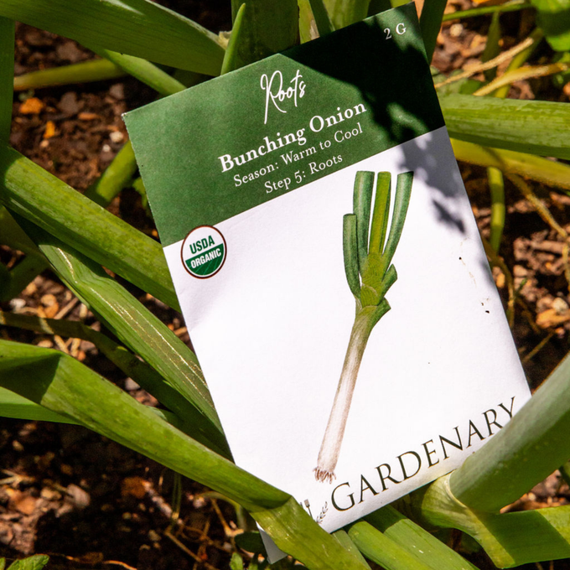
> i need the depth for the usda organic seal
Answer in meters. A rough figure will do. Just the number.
0.21
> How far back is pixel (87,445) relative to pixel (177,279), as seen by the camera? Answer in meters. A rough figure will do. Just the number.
0.08
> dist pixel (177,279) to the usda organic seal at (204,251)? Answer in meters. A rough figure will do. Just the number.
0.01
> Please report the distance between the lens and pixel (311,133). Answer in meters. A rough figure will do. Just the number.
0.21
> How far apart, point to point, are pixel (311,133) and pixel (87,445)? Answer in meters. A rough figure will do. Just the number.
0.14
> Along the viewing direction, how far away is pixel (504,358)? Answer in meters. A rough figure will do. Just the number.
0.22
